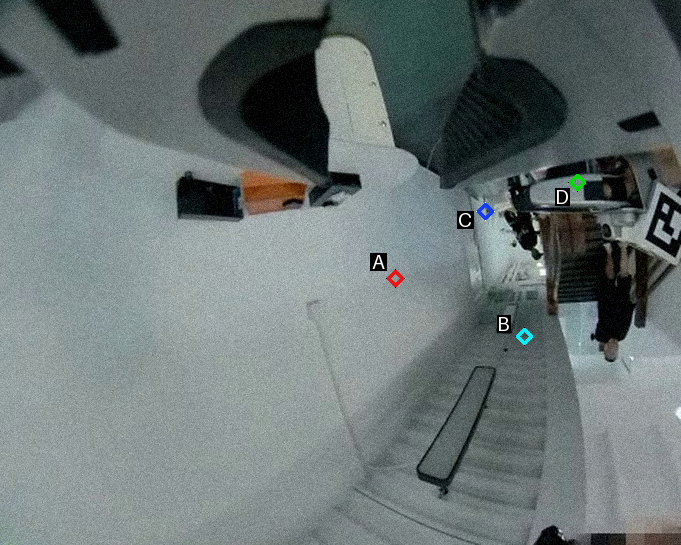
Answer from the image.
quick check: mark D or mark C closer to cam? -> mark D
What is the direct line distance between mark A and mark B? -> about 2.56 m
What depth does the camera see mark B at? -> about 2.47 m
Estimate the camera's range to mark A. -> about 1.74 m
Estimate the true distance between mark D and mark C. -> about 5.52 m
